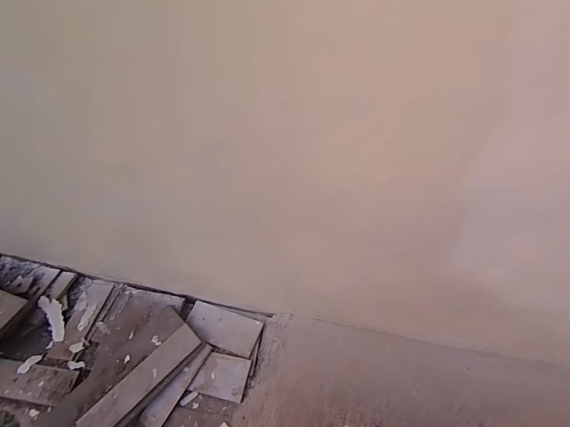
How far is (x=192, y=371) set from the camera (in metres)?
0.788

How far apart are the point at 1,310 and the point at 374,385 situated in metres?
0.971

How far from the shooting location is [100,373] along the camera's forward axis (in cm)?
80.8

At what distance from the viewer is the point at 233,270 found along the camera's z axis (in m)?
0.729

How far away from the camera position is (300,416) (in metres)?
0.688

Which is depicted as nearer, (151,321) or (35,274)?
(151,321)

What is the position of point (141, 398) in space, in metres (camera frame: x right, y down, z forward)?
(-0.316, 0.413, 0.755)

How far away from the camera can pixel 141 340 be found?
83.6 centimetres

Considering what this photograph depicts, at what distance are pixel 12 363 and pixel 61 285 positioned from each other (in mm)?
211

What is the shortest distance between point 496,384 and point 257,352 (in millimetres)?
520

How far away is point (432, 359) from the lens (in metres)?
0.716

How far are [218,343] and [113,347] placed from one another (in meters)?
0.270

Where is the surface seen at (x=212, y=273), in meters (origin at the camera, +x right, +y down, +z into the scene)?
(-0.162, 0.138, 0.759)

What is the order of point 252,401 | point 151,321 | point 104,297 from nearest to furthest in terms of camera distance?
point 252,401 → point 151,321 → point 104,297

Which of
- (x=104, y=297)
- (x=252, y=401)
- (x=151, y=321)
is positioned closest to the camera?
(x=252, y=401)

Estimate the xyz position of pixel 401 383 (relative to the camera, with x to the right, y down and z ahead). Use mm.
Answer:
(250, 366, 699)

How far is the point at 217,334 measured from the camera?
82.5 cm

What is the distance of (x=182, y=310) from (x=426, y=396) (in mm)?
612

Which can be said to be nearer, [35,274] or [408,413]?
[408,413]

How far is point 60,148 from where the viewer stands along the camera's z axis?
0.663m

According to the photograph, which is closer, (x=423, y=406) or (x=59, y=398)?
(x=423, y=406)

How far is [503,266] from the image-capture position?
518 millimetres

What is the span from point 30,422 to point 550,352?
1145 millimetres
